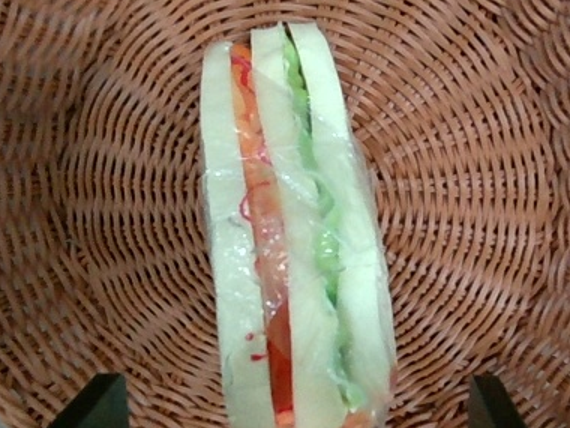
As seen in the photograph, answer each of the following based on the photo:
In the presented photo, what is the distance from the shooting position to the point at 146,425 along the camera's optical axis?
26.5 cm

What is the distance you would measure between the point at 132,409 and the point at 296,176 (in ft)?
0.501

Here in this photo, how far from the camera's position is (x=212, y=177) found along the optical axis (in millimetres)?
178

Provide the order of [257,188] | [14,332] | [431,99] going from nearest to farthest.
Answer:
[257,188] → [431,99] → [14,332]

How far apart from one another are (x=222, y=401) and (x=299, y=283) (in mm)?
140

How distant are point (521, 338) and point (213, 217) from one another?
5.97 inches

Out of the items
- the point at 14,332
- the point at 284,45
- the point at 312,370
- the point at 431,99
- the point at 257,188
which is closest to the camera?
the point at 312,370

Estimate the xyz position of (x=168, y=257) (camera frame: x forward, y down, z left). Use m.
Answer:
(0.268, 0.019, 0.051)

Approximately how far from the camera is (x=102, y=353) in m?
0.277

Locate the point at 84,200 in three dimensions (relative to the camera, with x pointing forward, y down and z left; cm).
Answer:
(27.2, -0.6, 8.9)

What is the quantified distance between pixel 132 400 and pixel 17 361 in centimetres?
5.1

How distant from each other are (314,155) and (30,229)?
15.0 cm

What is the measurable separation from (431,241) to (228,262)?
11.1 cm

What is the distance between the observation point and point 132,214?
0.268 metres

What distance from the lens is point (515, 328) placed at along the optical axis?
9.69 inches

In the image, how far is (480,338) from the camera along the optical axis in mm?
250

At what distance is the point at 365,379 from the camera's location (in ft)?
0.498

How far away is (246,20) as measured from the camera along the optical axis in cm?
24.0

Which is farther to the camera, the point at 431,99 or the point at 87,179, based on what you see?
the point at 87,179

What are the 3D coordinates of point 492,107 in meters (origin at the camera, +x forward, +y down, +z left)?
(0.230, -0.044, -0.085)

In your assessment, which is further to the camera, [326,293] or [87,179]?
[87,179]

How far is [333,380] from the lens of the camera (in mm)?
150

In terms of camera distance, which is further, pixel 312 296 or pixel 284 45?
pixel 284 45
